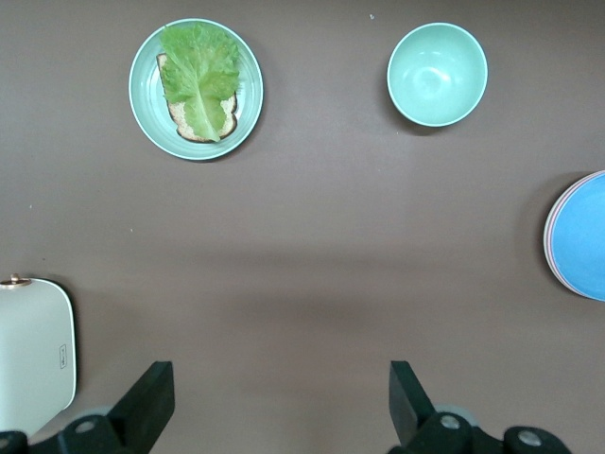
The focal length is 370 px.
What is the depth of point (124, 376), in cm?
62.5
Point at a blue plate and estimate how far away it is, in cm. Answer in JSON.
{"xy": [574, 231], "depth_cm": 54.8}
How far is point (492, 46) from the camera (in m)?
0.529
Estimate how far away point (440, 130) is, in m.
0.549
